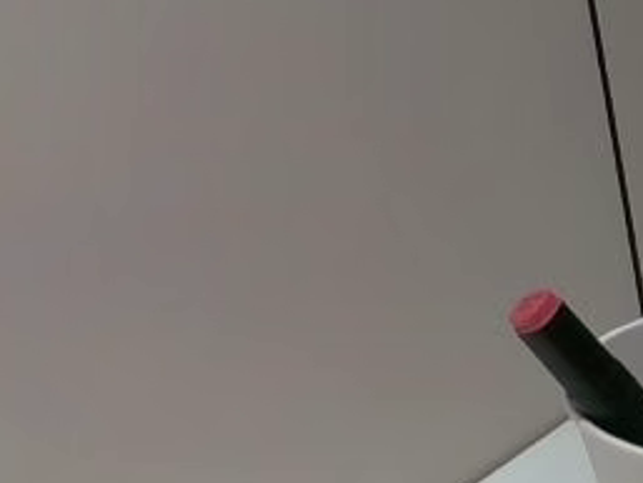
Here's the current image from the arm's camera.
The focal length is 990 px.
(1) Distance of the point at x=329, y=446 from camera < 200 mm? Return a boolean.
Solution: false
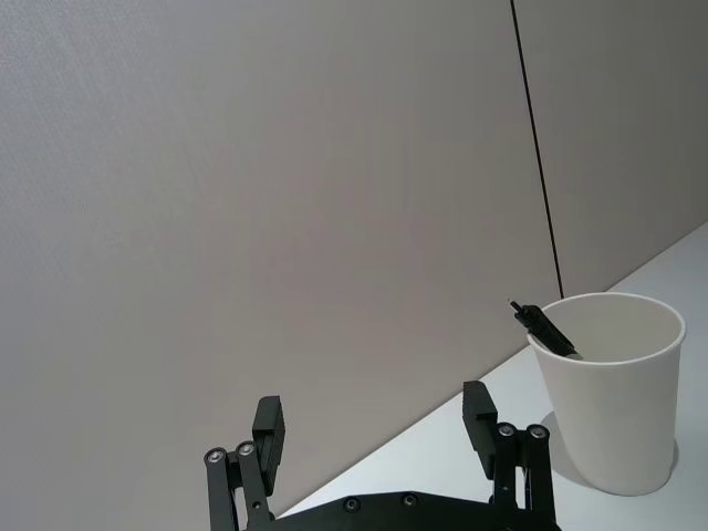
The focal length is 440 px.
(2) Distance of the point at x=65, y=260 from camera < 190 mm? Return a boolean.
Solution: false
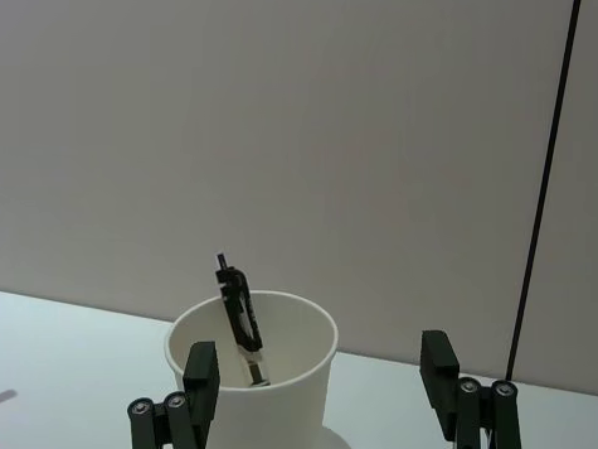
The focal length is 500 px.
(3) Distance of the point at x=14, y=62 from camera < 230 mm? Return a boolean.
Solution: false
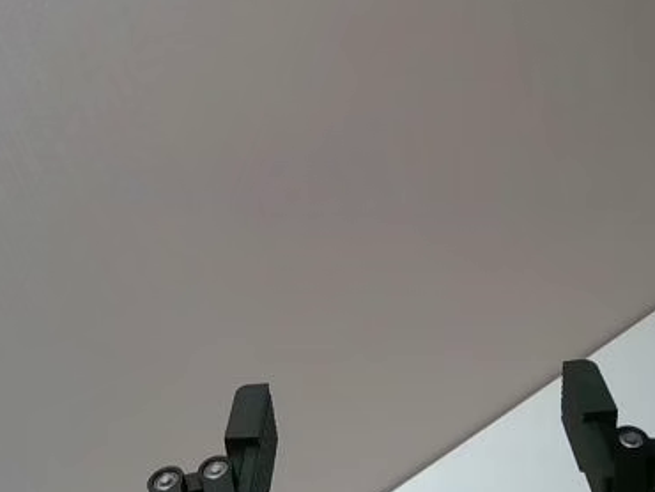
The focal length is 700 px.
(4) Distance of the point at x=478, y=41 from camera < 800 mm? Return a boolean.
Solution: true
